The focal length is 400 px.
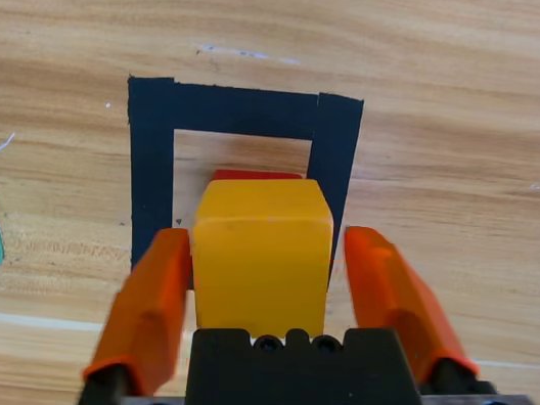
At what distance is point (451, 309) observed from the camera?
21.2 centimetres

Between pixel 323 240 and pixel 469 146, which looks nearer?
pixel 323 240

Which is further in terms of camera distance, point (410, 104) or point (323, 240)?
point (410, 104)

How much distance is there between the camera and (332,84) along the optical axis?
0.17 meters

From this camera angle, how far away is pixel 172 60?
0.17 metres

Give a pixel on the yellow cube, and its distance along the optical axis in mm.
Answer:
[262, 253], 112 mm

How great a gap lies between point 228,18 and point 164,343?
13.0cm

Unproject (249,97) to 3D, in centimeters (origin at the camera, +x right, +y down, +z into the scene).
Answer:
(-0.9, -4.6, 17.7)

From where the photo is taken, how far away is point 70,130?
0.18 metres

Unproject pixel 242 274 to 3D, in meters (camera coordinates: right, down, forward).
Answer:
(-0.008, 0.021, 0.114)

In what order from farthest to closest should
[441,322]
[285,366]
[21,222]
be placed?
[21,222], [441,322], [285,366]

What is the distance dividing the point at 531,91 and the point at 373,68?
69mm

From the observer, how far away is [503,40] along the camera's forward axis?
171 mm

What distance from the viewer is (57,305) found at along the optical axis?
20.9 cm

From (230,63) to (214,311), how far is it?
106 millimetres

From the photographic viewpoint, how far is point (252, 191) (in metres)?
0.12

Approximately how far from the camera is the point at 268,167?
0.19 meters

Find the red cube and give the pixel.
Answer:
(252,175)

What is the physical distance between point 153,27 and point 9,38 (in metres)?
0.06
